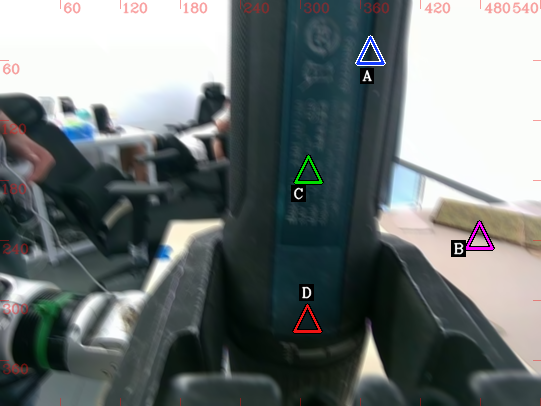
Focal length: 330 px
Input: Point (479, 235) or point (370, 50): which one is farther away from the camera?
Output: Point (479, 235).
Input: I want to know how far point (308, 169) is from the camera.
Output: Approx. 6.3cm.
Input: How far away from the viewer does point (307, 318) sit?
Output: Approx. 7.2cm.
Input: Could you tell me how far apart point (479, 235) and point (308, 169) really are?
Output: Approx. 62.3cm.
